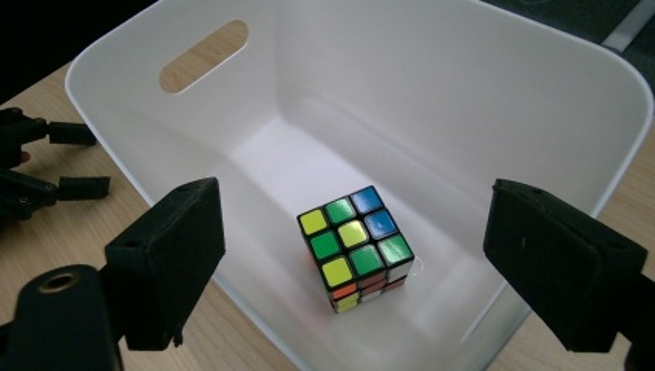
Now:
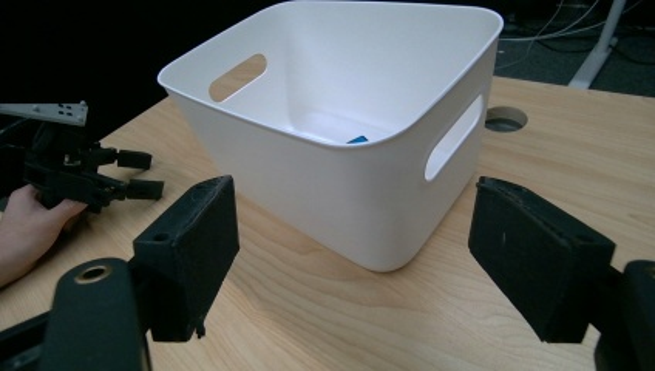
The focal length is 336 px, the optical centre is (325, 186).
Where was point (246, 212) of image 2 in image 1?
hidden
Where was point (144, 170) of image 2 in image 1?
[84, 149]
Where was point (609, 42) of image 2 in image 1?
out of view
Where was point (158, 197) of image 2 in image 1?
[102, 195]
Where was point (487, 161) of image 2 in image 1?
hidden
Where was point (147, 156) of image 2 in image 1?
[88, 130]
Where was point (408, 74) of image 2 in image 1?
[448, 98]
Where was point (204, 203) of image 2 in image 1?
on the gripper
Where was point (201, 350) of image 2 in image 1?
out of view
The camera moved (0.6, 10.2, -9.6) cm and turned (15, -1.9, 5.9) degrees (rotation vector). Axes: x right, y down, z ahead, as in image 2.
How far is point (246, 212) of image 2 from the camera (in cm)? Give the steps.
Match in image 1: hidden, so can't triangulate
Depth by eye: about 36.8 cm
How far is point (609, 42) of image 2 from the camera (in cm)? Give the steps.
Match in image 1: out of view, so can't triangulate
Depth by eye: about 142.5 cm
